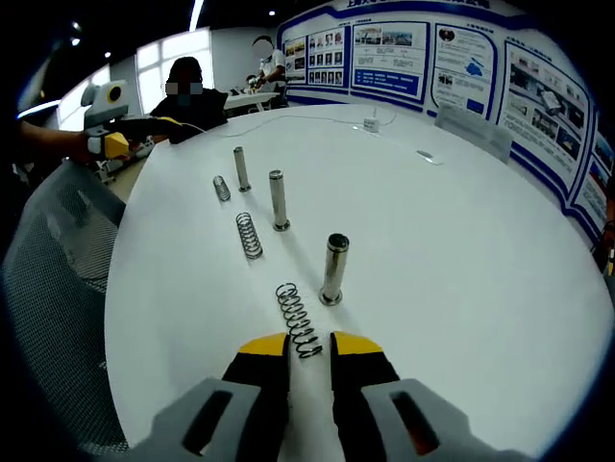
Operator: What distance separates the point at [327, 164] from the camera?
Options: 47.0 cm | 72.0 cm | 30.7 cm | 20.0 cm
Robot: 30.7 cm
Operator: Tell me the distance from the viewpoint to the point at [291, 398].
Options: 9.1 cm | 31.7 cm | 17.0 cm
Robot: 9.1 cm
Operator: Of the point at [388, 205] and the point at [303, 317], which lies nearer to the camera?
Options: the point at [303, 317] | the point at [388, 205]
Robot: the point at [303, 317]
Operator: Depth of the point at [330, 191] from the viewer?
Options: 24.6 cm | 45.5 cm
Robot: 24.6 cm
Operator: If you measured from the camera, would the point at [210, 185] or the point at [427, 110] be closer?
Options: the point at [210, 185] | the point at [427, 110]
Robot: the point at [210, 185]
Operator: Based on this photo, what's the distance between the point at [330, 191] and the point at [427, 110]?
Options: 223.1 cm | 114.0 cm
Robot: 223.1 cm
